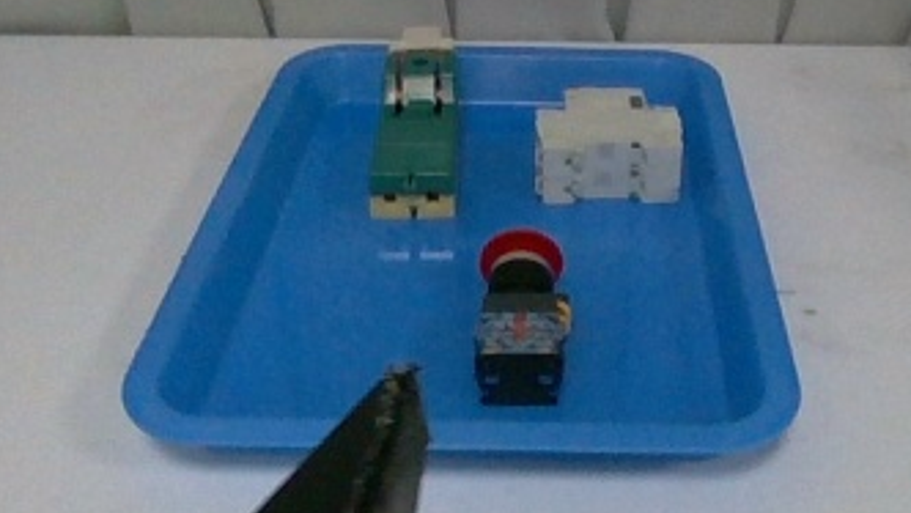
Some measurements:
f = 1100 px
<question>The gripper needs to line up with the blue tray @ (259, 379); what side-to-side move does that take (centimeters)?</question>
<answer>14.0 to the left</answer>
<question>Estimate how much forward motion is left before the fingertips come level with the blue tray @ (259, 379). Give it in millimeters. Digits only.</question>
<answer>288</answer>
